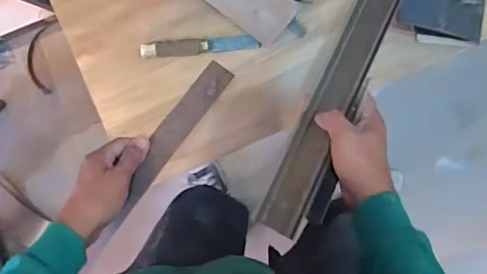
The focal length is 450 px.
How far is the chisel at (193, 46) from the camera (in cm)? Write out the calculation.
Endpoints: (139, 49), (259, 43)
Actual span ≈ 20.8 cm
Apparent span = √((259 − 139)² + (49 − 43)²) = 120 px
Distance = focal length × actual span / apparent span = 450 × 20.8 / 120 = 78.0 cm
